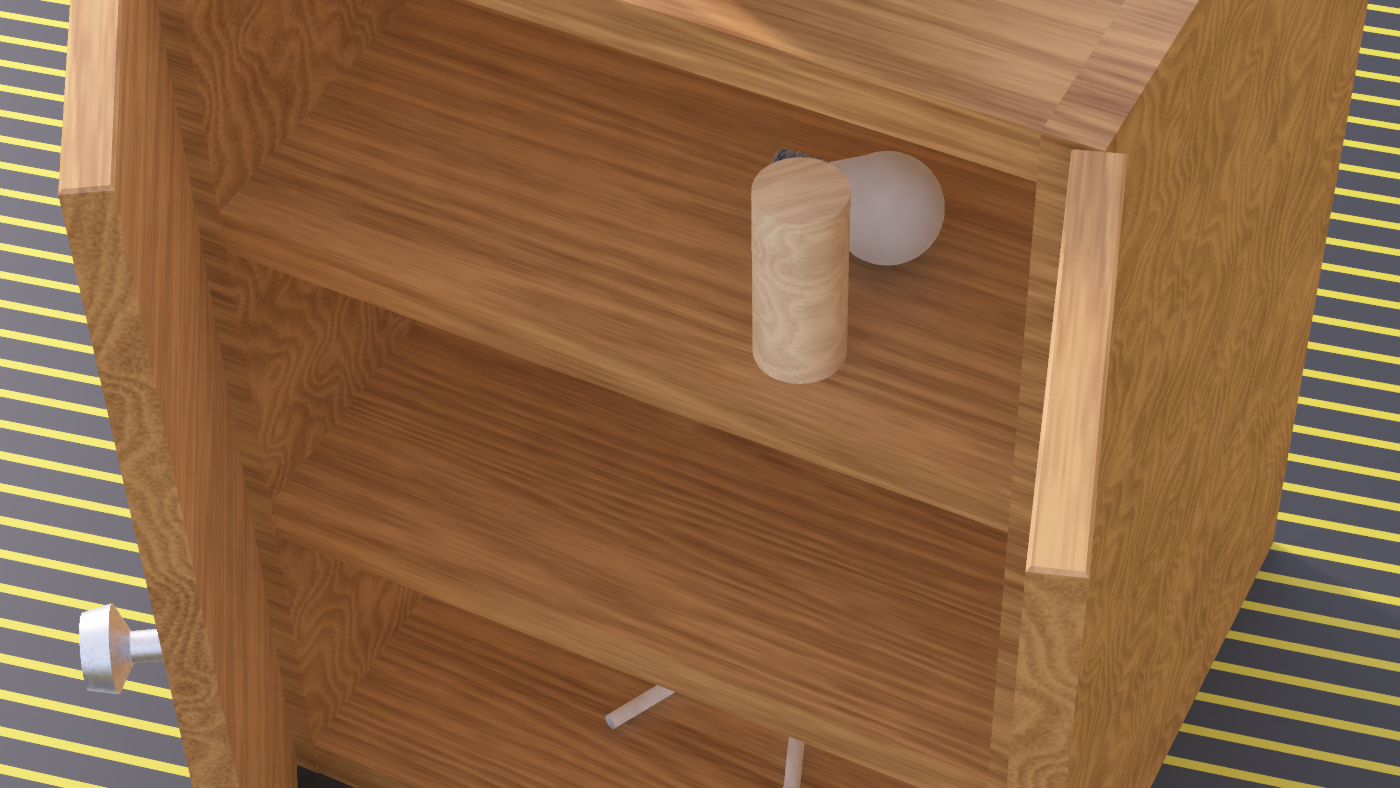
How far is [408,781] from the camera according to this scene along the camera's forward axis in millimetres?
1151

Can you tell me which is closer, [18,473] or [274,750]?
[274,750]

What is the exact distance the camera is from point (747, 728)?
1165 mm

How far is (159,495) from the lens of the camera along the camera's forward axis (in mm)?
855

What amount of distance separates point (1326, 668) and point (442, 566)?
14.50 inches

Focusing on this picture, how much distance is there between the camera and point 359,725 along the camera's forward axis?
3.835 ft

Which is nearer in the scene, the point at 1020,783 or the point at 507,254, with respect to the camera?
the point at 1020,783

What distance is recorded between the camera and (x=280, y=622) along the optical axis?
111.4 centimetres

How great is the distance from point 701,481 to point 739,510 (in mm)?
19

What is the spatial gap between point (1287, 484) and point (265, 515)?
17.20 inches

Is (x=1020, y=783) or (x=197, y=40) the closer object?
(x=1020, y=783)

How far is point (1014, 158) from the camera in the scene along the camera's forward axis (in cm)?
79.2

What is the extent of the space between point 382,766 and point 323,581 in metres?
0.08

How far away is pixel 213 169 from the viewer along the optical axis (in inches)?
37.57

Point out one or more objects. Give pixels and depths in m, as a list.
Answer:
- cylinder [800, 269]: 0.877 m

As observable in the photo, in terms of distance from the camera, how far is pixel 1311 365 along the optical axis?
1.31m

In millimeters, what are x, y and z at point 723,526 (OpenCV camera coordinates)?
(8, 45, 1054)

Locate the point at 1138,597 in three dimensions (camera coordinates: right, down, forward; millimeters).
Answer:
(143, 67, 1015)
